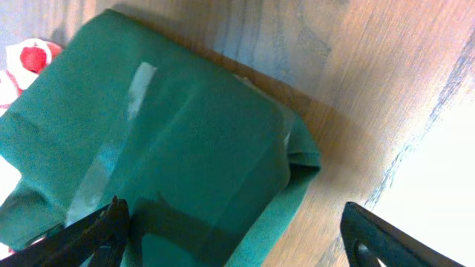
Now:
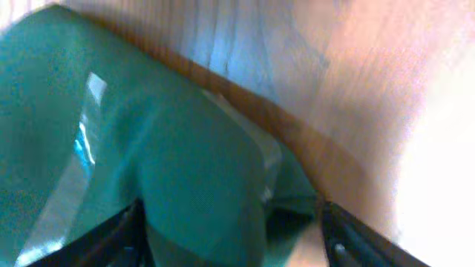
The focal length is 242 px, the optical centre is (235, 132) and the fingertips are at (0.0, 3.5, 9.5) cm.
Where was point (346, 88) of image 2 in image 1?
[343, 66]
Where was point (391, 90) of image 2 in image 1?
[377, 65]
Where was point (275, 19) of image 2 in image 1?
[291, 18]
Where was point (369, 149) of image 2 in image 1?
[363, 109]
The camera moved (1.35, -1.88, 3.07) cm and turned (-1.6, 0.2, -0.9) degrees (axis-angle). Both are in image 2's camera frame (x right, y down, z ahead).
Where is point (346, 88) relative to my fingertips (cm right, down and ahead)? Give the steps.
In image 1: (343, 66)
Lens distortion: small
Corrected for the turn = (343, 66) rotated by (1.6, -0.2, 0.9) degrees = (344, 61)
Disparity in y = 61 − 88 = -27 px
Pixels from centre = 61 − 132 = -71 px
Depth = (focal length × move down − pixels from centre × move ahead) ÷ disparity = (242 × (-1.88) − (-71) × 3.07) ÷ (-27) = (-454.96 − (-217.97)) ÷ (-27) = -236.99 ÷ (-27) = 8.8 cm
Right of the camera = (x − centre x) × depth ÷ focal length = (346 − 235) × 8.8 ÷ 242 = 4.0 cm
Down from the camera = (y − centre y) × depth ÷ focal length = (88 − 132) × 8.8 ÷ 242 = -1.6 cm
From the fingertips = (right, down, depth) − fingertips = (4.0, -1.6, 8.8) − (0.0, 3.5, 9.5) = (4.0, -5.1, -0.7) cm
Would closing now pinch that exact spot? no
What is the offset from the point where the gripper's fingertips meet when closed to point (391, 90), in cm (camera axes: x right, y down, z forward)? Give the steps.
In image 1: (377, 65)
Lens distortion: small
Corrected for the turn = (377, 65) rotated by (1.6, -0.2, 0.9) degrees = (378, 60)
Disparity in y = 60 − 90 = -30 px
Pixels from centre = 60 − 132 = -72 px
Depth = (focal length × move down − pixels from centre × move ahead) ÷ disparity = (242 × (-1.88) − (-72) × 3.07) ÷ (-30) = (-454.96 − (-221.04)) ÷ (-30) = -233.92 ÷ (-30) = 7.8 cm
Right of the camera = (x − centre x) × depth ÷ focal length = (391 − 235) × 7.8 ÷ 242 = 5.0 cm
Down from the camera = (y − centre y) × depth ÷ focal length = (90 − 132) × 7.8 ÷ 242 = -1.4 cm
From the fingertips = (right, down, depth) − fingertips = (5.0, -1.4, 7.8) − (0.0, 3.5, 9.5) = (5.0, -4.9, -1.7) cm
Would closing now pinch that exact spot? no
